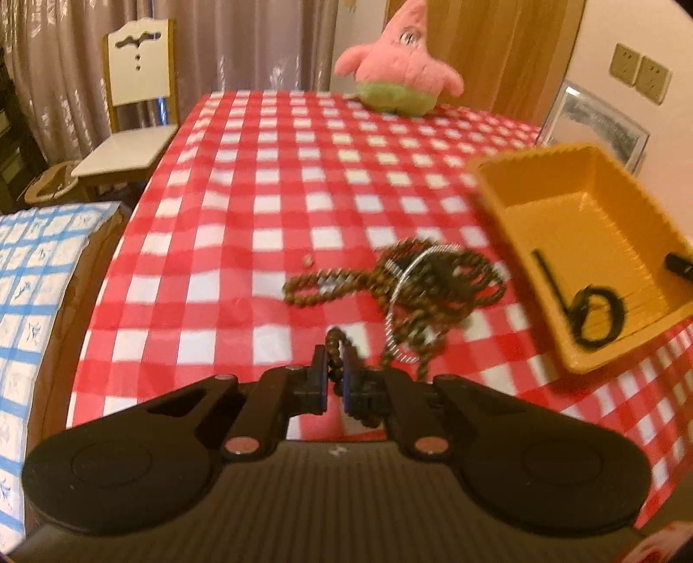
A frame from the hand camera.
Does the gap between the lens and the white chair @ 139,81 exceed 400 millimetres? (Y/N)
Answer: Y
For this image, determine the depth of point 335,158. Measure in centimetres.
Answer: 40.1
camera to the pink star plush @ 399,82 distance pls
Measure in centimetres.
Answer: 47.8
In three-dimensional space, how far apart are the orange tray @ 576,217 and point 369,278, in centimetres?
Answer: 30.2
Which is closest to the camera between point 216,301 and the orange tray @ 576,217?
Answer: point 216,301
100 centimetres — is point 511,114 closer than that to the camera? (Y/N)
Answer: Y
